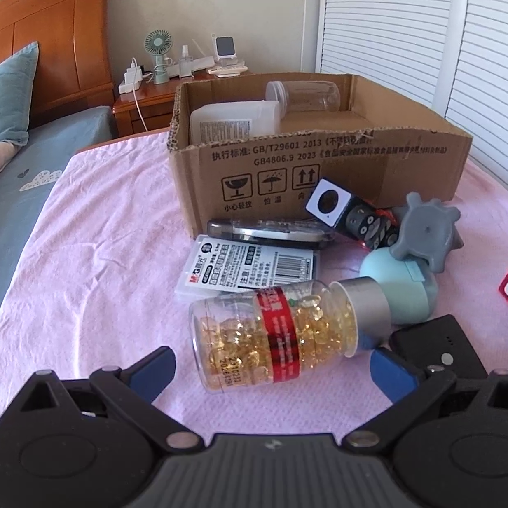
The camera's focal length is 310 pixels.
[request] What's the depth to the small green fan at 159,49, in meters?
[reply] The small green fan at 159,49 sits about 0.785 m away.
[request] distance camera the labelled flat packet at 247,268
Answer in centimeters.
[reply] Close to 19.4 cm.
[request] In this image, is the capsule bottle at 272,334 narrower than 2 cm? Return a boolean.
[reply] false
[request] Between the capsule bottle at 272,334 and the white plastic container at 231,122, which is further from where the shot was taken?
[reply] The white plastic container is more distant.
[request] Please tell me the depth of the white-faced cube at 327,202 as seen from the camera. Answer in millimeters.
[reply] About 202 mm.
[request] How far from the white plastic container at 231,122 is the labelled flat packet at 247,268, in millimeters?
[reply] Close to 157 mm.
